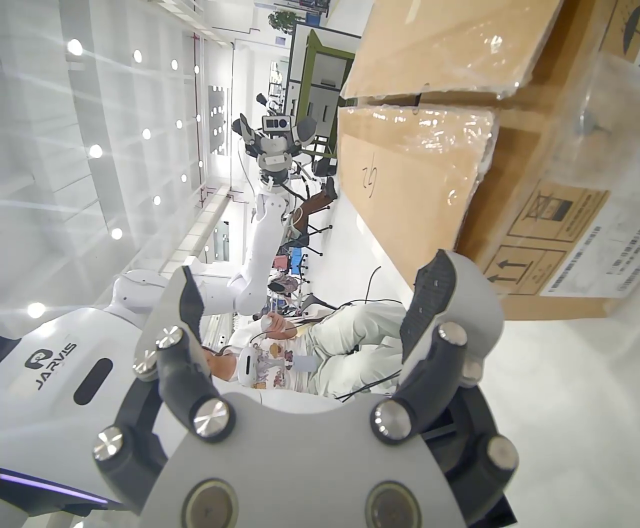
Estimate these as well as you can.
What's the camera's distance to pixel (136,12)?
404cm

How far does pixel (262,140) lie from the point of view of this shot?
48cm

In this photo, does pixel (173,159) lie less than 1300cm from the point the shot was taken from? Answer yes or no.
yes

